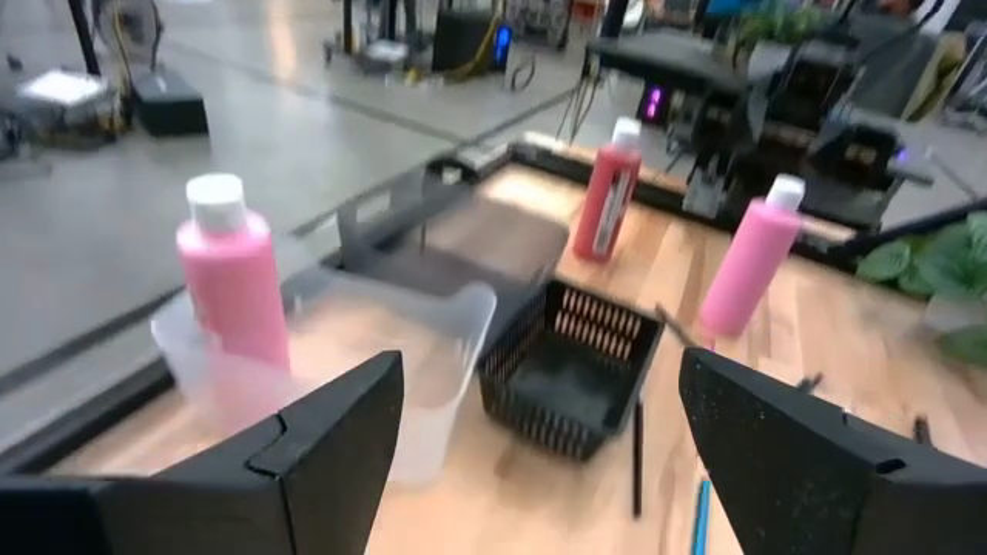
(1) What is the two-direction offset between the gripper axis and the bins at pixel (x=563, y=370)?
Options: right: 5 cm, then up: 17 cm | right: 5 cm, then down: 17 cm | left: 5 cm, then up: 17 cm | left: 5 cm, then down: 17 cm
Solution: right: 5 cm, then down: 17 cm
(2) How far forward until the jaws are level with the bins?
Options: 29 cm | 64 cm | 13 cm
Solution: 29 cm
